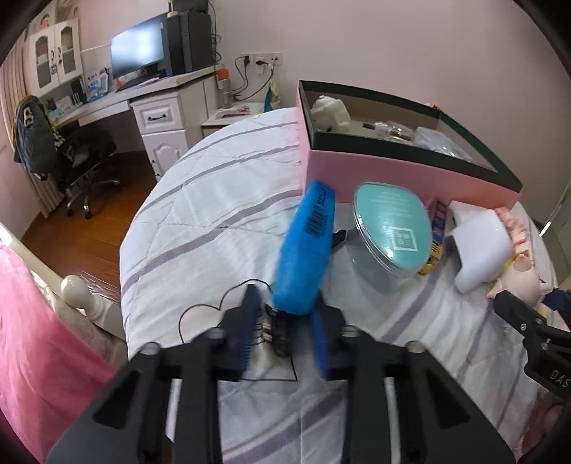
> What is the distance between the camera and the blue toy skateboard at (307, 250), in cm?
10.8 centimeters
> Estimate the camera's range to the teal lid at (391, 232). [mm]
111 millimeters
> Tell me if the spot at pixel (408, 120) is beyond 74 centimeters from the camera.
No
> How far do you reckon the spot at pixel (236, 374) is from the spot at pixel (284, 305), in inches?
1.6 inches
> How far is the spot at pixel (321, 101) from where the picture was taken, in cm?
21.6 centimeters
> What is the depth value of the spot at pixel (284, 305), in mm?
96 millimeters
